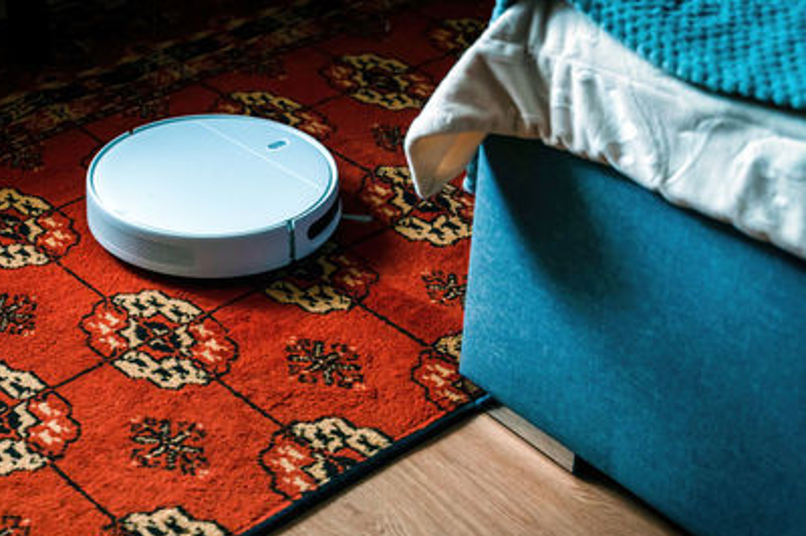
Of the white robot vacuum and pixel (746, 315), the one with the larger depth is the white robot vacuum.
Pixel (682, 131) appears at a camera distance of 1.73 m.
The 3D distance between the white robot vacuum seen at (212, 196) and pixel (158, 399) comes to 0.34 m.
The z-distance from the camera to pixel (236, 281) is 2.29 m.
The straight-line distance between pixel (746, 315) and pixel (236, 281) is 0.78 m.
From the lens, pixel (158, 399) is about 2.10 m away.
